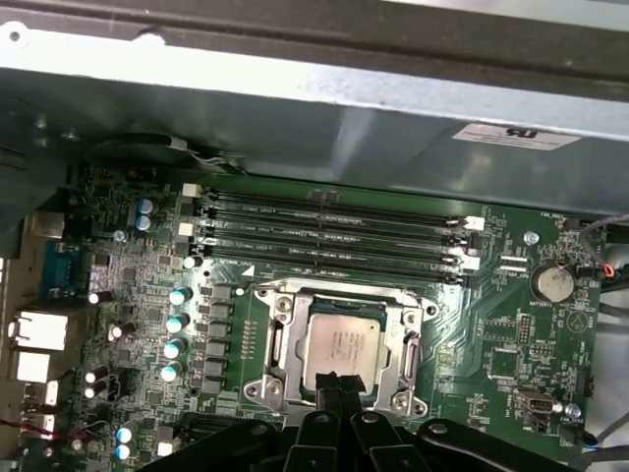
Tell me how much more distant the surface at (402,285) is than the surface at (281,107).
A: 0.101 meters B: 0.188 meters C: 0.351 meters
A

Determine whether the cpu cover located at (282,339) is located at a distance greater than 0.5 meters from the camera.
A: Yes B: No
B

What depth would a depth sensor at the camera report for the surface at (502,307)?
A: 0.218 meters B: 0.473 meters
A

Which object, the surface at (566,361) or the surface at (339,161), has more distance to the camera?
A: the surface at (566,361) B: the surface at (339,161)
A

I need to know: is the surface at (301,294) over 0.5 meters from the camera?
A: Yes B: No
B

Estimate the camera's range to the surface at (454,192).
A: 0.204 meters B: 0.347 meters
A

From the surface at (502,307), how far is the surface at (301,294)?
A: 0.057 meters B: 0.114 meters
B

